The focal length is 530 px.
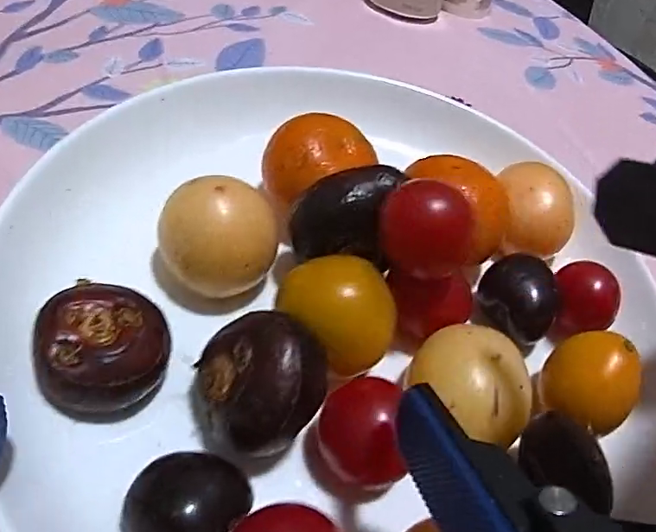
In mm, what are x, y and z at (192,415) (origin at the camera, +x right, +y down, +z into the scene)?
(-40, 46, 153)

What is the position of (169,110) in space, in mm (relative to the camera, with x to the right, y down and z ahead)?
(-65, -65, 209)

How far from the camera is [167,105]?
20.8 centimetres

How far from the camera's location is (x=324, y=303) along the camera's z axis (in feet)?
0.48

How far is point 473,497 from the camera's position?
81mm

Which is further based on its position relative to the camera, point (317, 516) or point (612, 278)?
point (612, 278)

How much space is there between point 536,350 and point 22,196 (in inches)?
7.79

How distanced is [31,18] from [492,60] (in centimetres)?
34.6

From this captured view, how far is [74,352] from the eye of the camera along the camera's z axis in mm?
131

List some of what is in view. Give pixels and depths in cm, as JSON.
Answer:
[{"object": "white plate", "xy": [68, 216], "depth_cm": 17.0}, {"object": "dark mangosteen", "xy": [262, 383], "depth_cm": 12.2}]

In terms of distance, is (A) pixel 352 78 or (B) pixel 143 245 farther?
(A) pixel 352 78

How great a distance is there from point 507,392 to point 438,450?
0.06 metres

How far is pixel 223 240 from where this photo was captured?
16.1cm

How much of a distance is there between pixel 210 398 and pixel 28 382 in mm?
56

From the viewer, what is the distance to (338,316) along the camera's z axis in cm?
14.7

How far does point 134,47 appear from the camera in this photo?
29.6cm

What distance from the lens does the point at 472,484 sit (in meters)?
0.08

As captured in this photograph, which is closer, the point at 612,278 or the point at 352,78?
the point at 612,278
